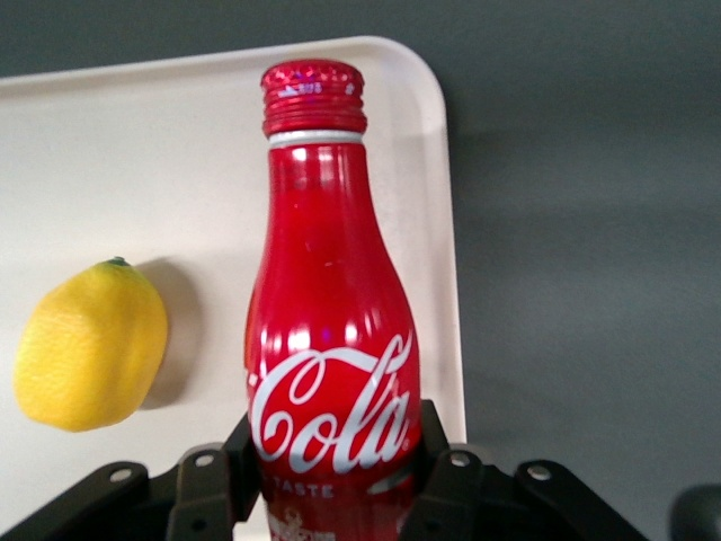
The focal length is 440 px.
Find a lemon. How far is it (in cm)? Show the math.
Position in the image: (91, 345)
Edge pixels: (54, 426), (131, 266)
Span in the image = √((131 − 54)² + (426 − 266)²) = 178 px
Physical span ≈ 7.4 cm
Distance from the camera = focal length × physical span / span in the image = 440 × 7.4 / 178 = 18.3 cm
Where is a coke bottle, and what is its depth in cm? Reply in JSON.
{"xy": [328, 326], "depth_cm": 10.4}
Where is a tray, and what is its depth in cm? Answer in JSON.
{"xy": [136, 145], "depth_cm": 21.1}
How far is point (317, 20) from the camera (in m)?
0.199
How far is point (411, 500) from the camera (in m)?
0.120
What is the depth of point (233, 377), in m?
0.225
